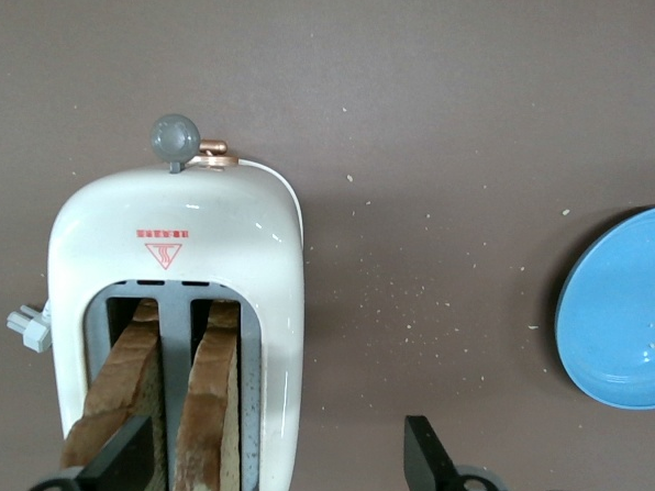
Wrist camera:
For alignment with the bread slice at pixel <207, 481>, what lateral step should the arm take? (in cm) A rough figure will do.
Left: 3 cm
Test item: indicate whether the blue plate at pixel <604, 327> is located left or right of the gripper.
Right
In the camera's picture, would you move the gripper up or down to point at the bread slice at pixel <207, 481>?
Down
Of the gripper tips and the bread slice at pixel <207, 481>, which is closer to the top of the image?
The gripper tips
